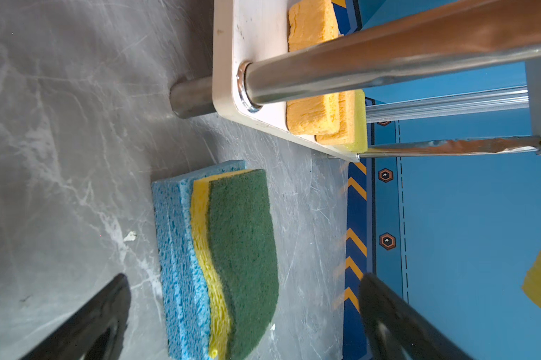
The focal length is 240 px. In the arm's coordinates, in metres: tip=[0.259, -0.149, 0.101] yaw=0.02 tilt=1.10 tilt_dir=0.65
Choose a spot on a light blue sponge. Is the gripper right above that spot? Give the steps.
Light blue sponge: pixel (184, 285)
Spot straight below the gripper: (114, 252)
Gap right in the picture: about 0.035 m
Gap up in the picture: about -0.026 m
Picture right, in the arm's axes = (cos(yaw), sin(yaw)) = (cos(0.02), sin(0.02)) = (1.000, 0.020)
Picture up, in the arm's axes = (-sin(yaw), cos(yaw)) = (-0.020, 1.000)
Move = gap right * picture right + gap up * picture up = 0.035 * (1.000, 0.020) + (-0.026) * (-0.020, 1.000) = (0.036, -0.025) m
Goal = tip + move = (0.259, -0.149) + (0.036, -0.025) = (0.295, -0.174) m
Length of the move = sqrt(0.036^2 + (-0.025)^2) = 0.044 m
Lined up (within 0.02 m)? 0.044 >= 0.02, so no
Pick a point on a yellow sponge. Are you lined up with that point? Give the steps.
Yellow sponge: pixel (314, 26)
Spot straight below the gripper: (114, 252)
Gap right in the picture: about 0.100 m
Gap up in the picture: about 0.155 m
Picture right, in the arm's axes = (cos(yaw), sin(yaw)) = (cos(0.02), sin(0.02)) = (1.000, 0.020)
Picture up, in the arm's axes = (-sin(yaw), cos(yaw)) = (-0.020, 1.000)
Move = gap right * picture right + gap up * picture up = 0.100 * (1.000, 0.020) + 0.155 * (-0.020, 1.000) = (0.097, 0.157) m
Goal = tip + move = (0.259, -0.149) + (0.097, 0.157) = (0.356, 0.008) m
Length of the move = sqrt(0.097^2 + 0.157^2) = 0.185 m
Lined up (within 0.02 m)? 0.185 >= 0.02, so no
